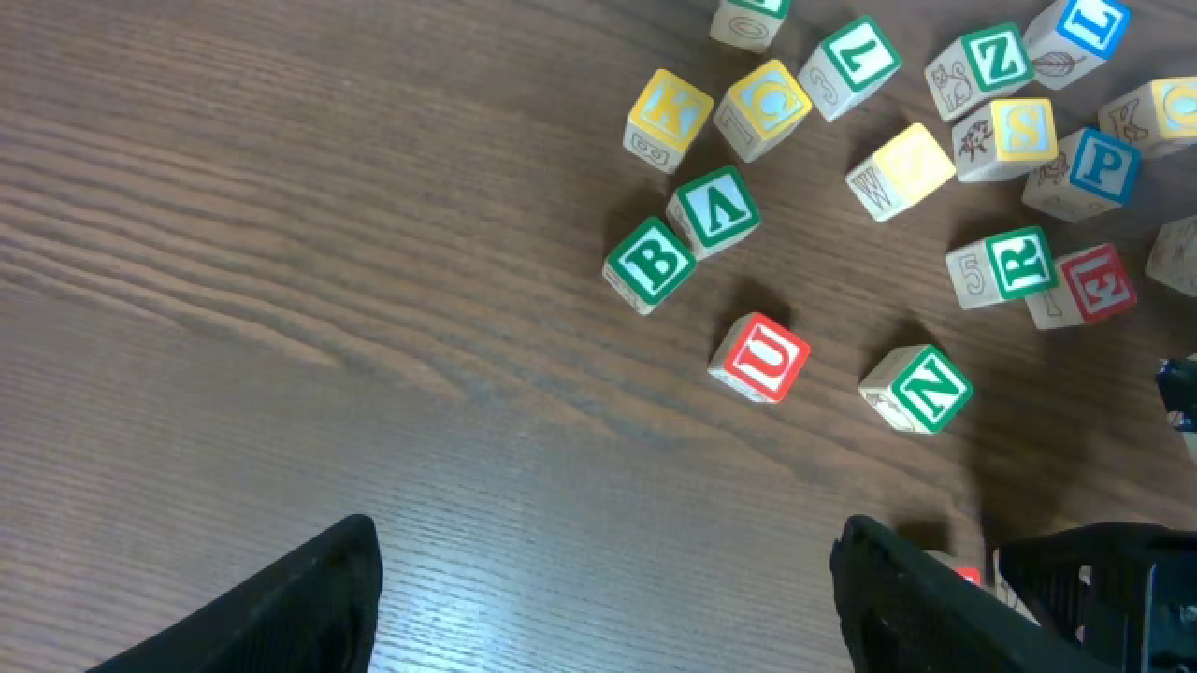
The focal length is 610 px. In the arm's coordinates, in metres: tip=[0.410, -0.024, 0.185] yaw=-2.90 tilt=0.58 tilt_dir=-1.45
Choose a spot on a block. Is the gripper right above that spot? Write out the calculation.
Block: at (853, 64)
Spot straight below the gripper: (568, 457)
Gap right in the image ~ 0.127 m
Gap up in the image ~ 0.183 m
Image right, in the arm's axes = (cos(yaw), sin(yaw)) = (cos(-2.90), sin(-2.90)) = (-0.971, -0.239)
Image up, in the arm's axes = (-sin(yaw), cos(yaw)) = (0.239, -0.971)
Move = gap right * image right + gap up * image up = 0.127 * (-0.971, -0.239) + 0.183 * (0.239, -0.971) = (-0.080, -0.208) m
Goal = tip + move = (0.410, -0.024) + (-0.080, -0.208) = (0.330, -0.232) m
Distance to move = sqrt((-0.080)**2 + (-0.208)**2) = 0.223 m
Lined up (within 0.02 m)? 0.223 >= 0.02, so no
